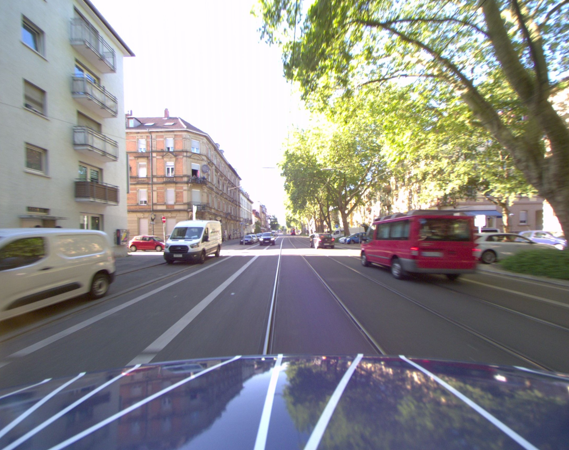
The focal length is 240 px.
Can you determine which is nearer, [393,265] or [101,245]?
[101,245]

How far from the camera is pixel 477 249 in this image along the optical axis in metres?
6.01

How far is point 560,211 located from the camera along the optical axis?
8350 millimetres

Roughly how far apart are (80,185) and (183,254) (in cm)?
641

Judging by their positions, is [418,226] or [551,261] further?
[551,261]

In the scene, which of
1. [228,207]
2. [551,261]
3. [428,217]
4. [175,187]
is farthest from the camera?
[228,207]

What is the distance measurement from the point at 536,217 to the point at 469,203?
10337mm

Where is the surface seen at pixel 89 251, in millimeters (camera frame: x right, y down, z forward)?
(-4863, 668, 5789)

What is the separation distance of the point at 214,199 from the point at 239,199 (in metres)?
22.0

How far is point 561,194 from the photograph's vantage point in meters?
8.30

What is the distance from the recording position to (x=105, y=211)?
47.0 ft

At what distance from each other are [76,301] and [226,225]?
1567 inches

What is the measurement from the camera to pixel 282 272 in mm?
9870

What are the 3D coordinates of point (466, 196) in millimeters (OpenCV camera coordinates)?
(23650, -3703, 31377)

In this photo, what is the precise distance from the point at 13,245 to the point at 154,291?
3.61 meters

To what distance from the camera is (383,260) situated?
27.4ft

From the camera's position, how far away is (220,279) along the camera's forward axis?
8853mm

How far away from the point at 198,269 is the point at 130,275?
2.89 meters

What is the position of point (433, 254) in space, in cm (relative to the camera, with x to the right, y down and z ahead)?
(376, 75, 601)

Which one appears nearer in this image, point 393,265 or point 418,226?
point 418,226

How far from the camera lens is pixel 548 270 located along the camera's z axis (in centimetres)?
794

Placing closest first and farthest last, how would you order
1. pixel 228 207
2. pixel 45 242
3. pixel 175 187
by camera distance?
pixel 45 242 < pixel 175 187 < pixel 228 207

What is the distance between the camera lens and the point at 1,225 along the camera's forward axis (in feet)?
29.5
